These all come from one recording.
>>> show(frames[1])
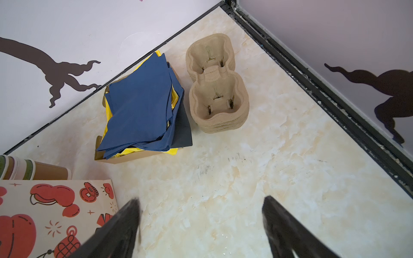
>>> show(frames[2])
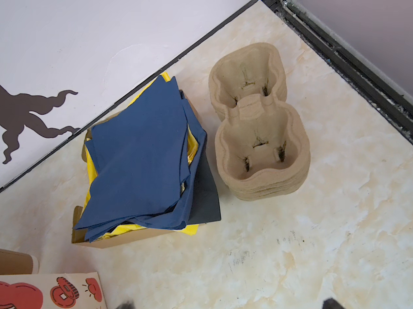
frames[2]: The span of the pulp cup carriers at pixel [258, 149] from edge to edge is 9.9 centimeters.
